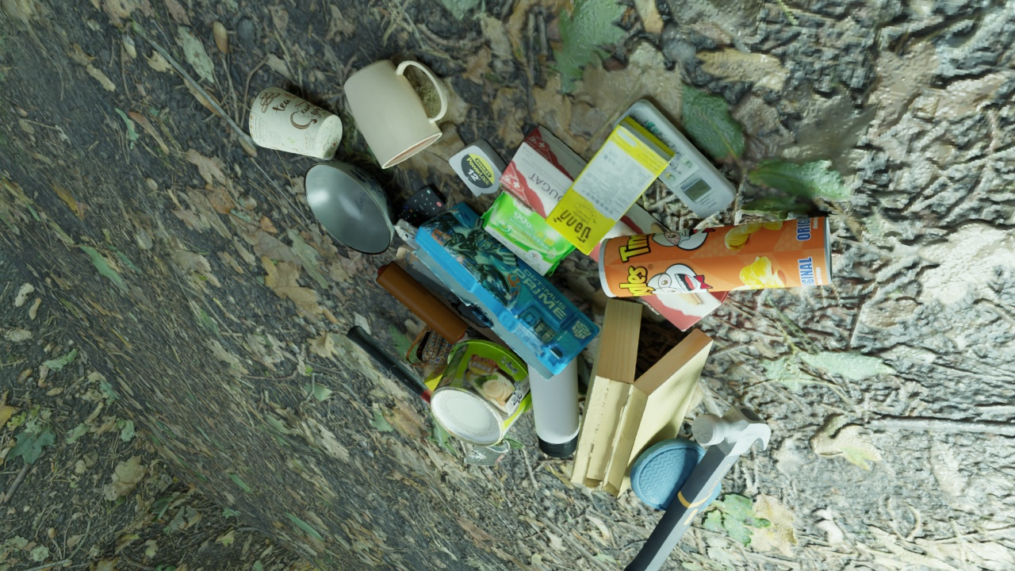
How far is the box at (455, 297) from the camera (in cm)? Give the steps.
Endpoints: (399, 219), (505, 345)
Actual size: about 22.9 cm
Apparent size = sqrt((505 - 399)^2 + (345 - 219)^2) = 165 px
Focal length: about 730 px
Depth = focal length * actual size / apparent size = 730 * 22.9 / 165 = 101.3 cm
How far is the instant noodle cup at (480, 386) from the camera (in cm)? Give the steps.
Endpoints: (480, 339), (480, 446)
Actual size: about 15.5 cm
Apparent size = 446 - 339 = 107 px
Depth = focal length * actual size / apparent size = 730 * 15.5 / 107 = 105.7 cm
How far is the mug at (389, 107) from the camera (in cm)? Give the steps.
Endpoints: (371, 63), (423, 150)
Actual size: about 11.6 cm
Apparent size = sqrt((423 - 371)^2 + (150 - 63)^2) = 101 px
Depth = focal length * actual size / apparent size = 730 * 11.6 / 101 = 83.8 cm
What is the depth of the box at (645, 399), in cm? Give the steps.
Endpoints: (638, 303), (591, 488)
Actual size: about 24.3 cm
Apparent size = sqrt((638 - 591)^2 + (488 - 303)^2) = 191 px
Depth = focal length * actual size / apparent size = 730 * 24.3 / 191 = 92.9 cm
